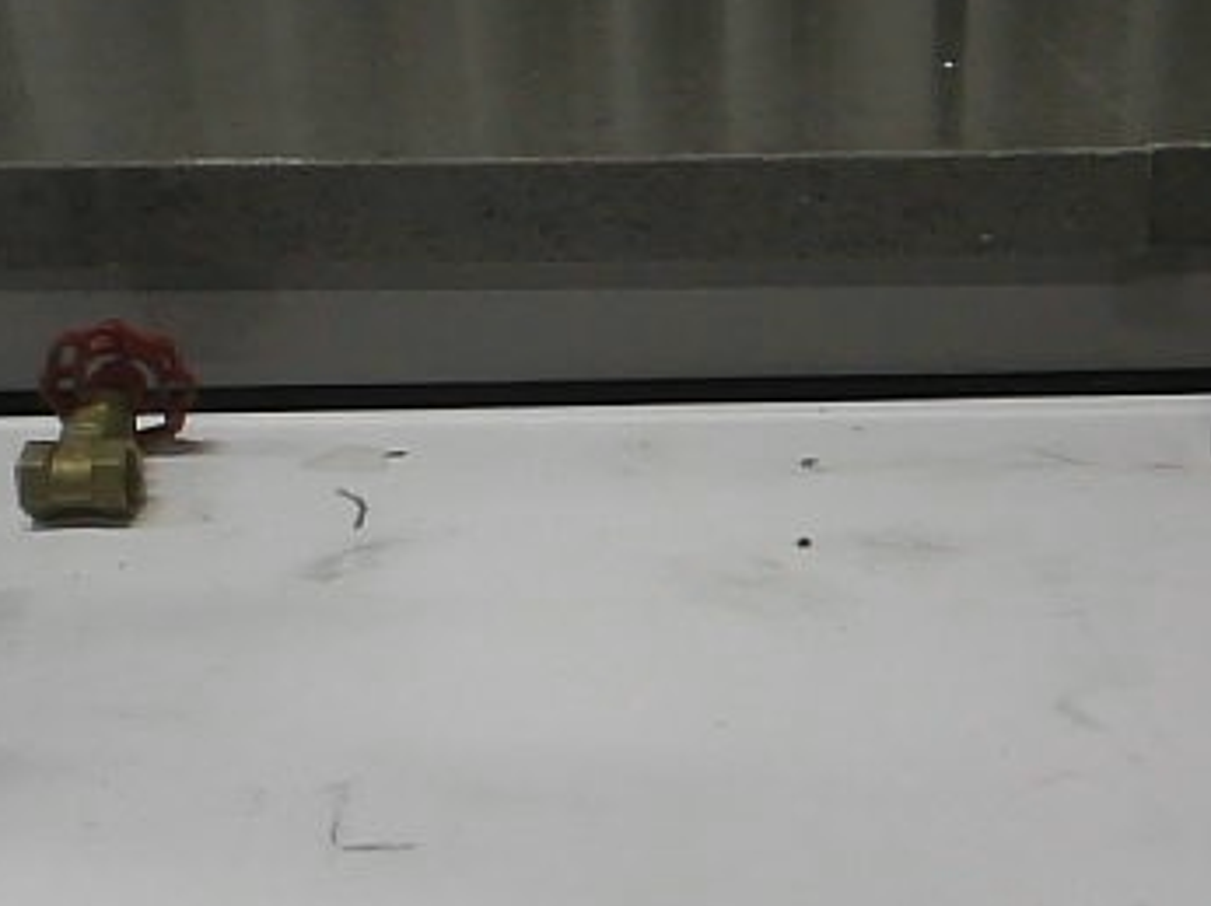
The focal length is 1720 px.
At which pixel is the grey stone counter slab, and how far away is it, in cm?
(897, 110), 124.2 cm
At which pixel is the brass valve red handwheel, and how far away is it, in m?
(117, 390), 0.598 m
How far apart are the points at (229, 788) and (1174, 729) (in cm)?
24.0
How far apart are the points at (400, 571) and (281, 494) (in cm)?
7.7
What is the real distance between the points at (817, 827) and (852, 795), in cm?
1.6
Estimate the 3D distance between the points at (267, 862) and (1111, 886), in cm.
19.3
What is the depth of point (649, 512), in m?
0.578
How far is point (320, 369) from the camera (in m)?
0.659
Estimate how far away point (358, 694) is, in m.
0.467
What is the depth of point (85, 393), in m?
0.605
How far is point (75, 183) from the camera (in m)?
0.619
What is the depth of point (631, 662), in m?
0.482
